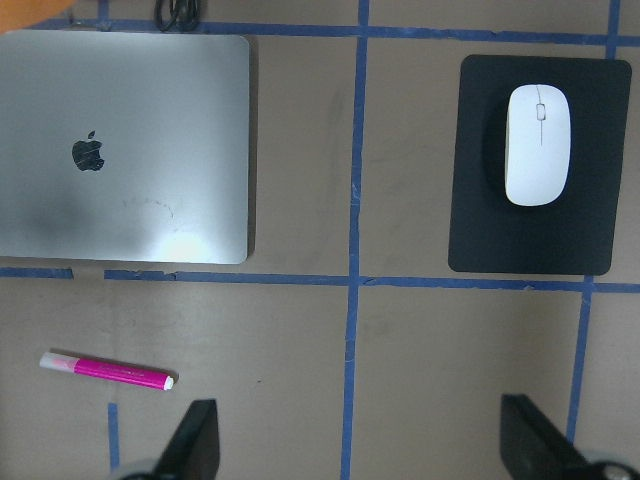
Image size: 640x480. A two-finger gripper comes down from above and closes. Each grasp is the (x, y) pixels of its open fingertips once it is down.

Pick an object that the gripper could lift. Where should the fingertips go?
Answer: [[489, 173], [572, 124]]

